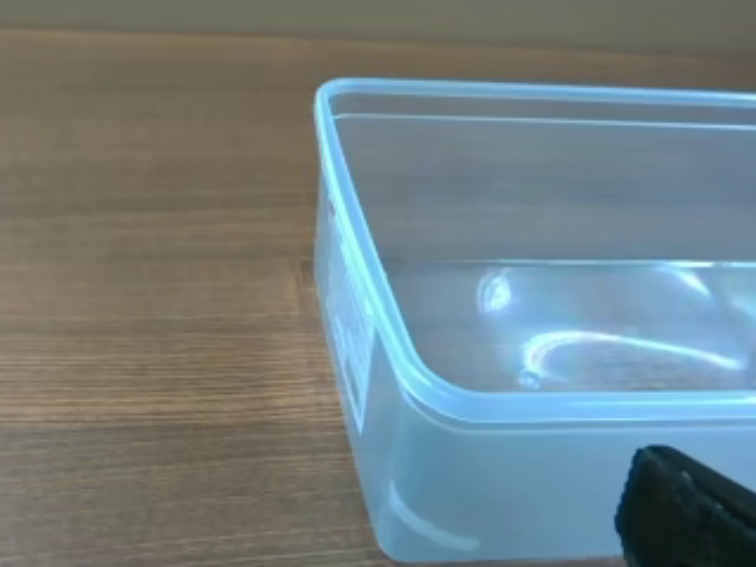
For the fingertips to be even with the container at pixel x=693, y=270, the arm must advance 27.9 centimetres.
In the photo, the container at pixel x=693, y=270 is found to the right of the gripper.
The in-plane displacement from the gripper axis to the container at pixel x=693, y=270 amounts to 22.6 centimetres right and 13.3 centimetres down.
